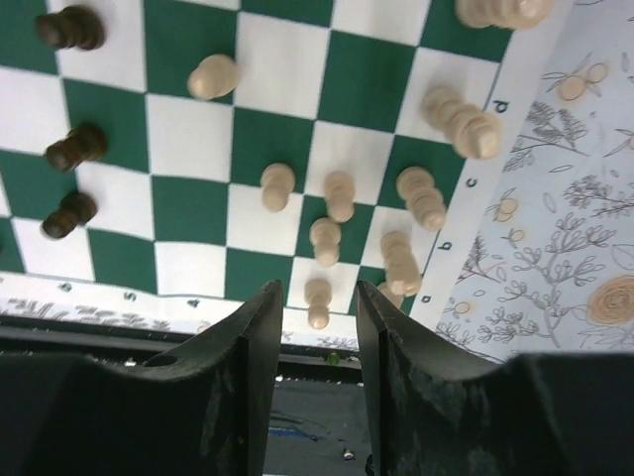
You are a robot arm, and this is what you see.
In an unaltered print of this photo, which half, right or left, should you tell a friend to check for the dark brown pawn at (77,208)? -> left
Rotating the image by a full turn, which half holds the dark brown pawn, right or left? -> left
Which half of the frame is the better place to drop a tool that must not touch the part of the board at (181,242), right or left? -> right
